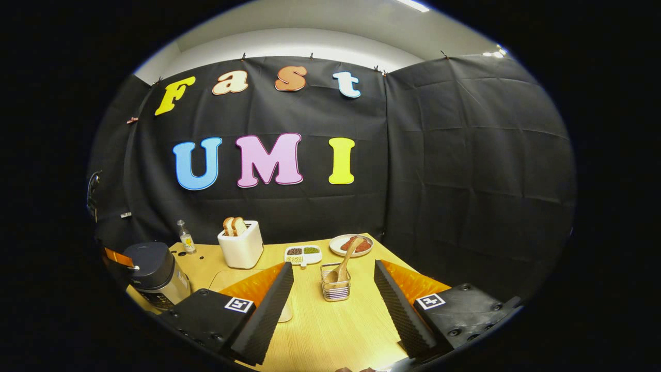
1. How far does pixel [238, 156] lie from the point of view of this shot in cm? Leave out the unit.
81
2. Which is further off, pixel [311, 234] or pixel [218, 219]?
pixel [311, 234]
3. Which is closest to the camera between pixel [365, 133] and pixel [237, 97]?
pixel [237, 97]
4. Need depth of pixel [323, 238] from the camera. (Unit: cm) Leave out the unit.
102
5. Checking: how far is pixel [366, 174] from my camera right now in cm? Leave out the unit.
112
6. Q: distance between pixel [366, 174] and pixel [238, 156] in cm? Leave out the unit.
83
